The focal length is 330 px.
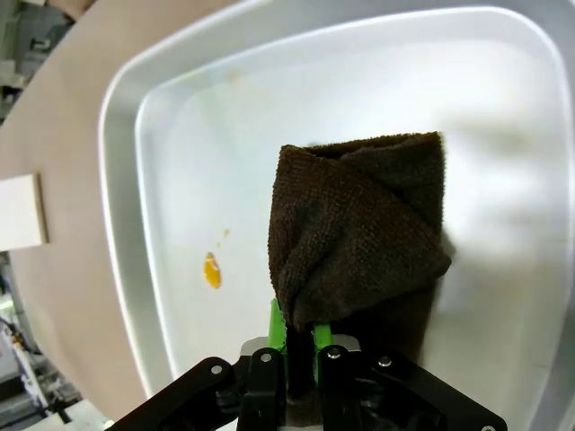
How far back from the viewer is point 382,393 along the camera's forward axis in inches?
3.63

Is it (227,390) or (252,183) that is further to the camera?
(252,183)

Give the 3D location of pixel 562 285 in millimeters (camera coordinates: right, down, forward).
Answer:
(115, 27, 101)

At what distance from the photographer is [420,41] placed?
0.12m

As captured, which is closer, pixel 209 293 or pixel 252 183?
pixel 252 183

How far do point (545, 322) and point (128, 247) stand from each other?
0.861 feet

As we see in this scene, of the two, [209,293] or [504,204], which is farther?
[209,293]

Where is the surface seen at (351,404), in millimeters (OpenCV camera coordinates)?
(18, 51, 80)

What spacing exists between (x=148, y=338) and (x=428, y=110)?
0.25 meters

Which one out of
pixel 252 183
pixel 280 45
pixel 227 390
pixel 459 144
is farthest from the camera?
pixel 252 183

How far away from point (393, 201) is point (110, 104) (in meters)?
0.20

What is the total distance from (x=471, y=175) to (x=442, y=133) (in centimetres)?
2.1

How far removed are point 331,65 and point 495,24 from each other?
7.8 centimetres

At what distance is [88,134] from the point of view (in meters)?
0.27

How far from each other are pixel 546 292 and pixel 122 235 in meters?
0.26

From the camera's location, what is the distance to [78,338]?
40.4cm

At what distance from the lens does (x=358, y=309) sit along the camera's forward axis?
0.12m

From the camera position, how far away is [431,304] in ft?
0.44

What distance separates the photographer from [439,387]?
0.08m

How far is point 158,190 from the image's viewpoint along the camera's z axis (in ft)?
0.72

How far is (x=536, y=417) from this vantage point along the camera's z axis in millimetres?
108

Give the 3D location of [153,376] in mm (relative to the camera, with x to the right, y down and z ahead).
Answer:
(-114, 132, 242)

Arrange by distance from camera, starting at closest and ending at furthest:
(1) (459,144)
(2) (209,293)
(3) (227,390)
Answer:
(3) (227,390)
(1) (459,144)
(2) (209,293)
